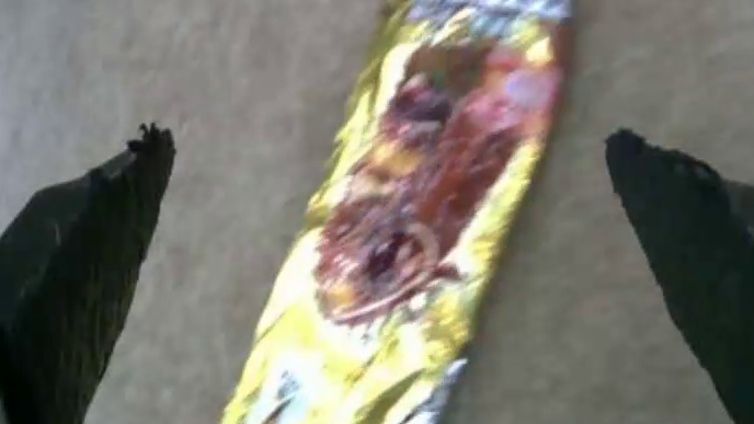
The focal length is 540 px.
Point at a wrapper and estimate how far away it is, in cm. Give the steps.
Location: (425, 194)
Edges: (328, 173), (504, 240)
Apparent span = sqrt((504 - 328)**2 + (240 - 173)**2) = 188 px
True span ~ 7.0 cm
Distance = focal length * true span / apparent span = 540 * 7.0 / 188 = 20.1 cm
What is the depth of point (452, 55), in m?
0.200
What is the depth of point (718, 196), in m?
0.090
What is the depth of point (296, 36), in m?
0.258
